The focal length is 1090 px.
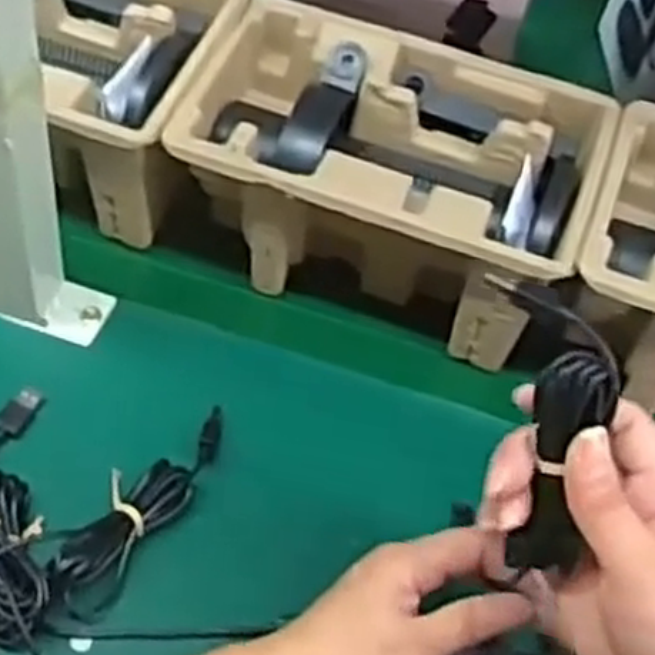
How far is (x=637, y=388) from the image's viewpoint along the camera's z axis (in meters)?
0.604

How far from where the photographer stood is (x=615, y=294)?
1.844 feet

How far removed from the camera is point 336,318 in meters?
0.669

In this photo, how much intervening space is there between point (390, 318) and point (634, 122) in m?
0.177

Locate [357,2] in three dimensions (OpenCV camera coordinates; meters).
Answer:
(0.018, -0.210, 0.727)

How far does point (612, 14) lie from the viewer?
823 mm

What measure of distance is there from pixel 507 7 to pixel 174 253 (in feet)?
0.851

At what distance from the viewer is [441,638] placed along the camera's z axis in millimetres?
448

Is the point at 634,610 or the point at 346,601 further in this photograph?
the point at 346,601

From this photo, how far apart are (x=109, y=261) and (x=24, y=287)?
0.083 meters

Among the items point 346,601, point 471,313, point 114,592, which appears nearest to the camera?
point 346,601

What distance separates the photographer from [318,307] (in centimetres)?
67.1

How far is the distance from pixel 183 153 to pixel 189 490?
7.03 inches

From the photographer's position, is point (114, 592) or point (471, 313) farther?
point (471, 313)

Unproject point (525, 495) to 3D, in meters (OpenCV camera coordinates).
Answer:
(0.074, 0.063, 0.411)

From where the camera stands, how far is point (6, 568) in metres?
0.493

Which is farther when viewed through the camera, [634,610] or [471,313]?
[471,313]

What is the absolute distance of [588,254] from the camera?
0.566m

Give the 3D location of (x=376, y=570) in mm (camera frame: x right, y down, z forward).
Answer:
(21, 104, 464)

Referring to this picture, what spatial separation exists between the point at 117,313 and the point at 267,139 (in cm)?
13.3

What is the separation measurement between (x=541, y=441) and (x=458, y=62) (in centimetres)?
31.4

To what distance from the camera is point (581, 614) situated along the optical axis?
0.414 meters

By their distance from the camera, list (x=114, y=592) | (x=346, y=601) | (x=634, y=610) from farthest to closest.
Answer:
(x=114, y=592), (x=346, y=601), (x=634, y=610)
